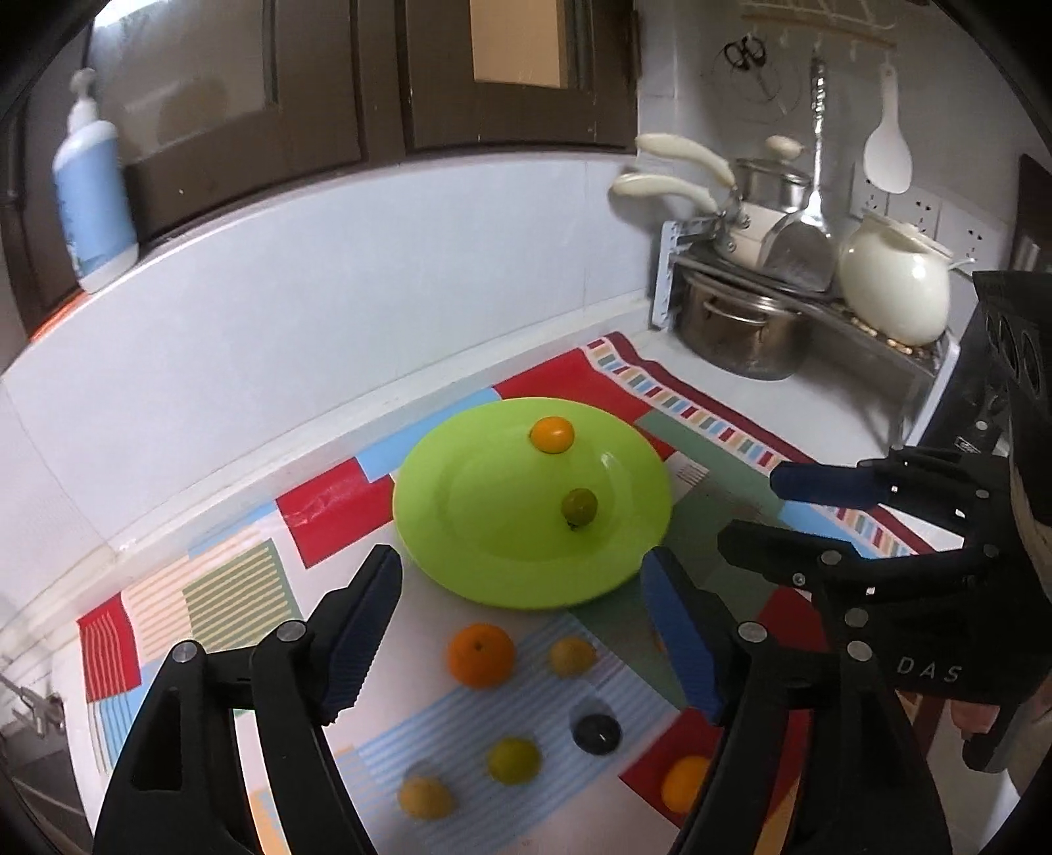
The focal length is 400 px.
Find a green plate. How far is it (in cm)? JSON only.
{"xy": [480, 521], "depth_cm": 30.4}
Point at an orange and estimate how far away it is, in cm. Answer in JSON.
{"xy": [480, 657], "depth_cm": 19.9}
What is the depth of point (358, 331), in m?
0.309
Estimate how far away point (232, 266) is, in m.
0.211
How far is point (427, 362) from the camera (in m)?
0.373
